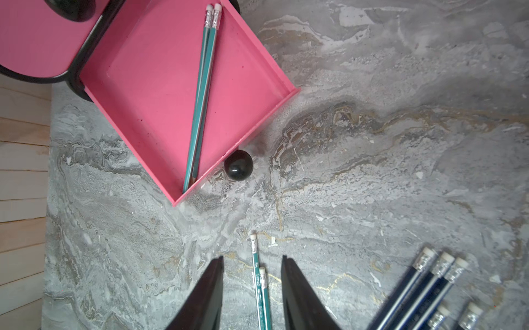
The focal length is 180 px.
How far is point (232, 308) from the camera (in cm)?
23.5
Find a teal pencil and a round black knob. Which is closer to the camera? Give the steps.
Teal pencil: at (252, 236), depth ≈ 22.4 cm
Round black knob: at (237, 163), depth ≈ 18.3 cm
Comparison: 18.3 < 22.4
Answer: round black knob
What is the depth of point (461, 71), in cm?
15.9
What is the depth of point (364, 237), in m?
0.181
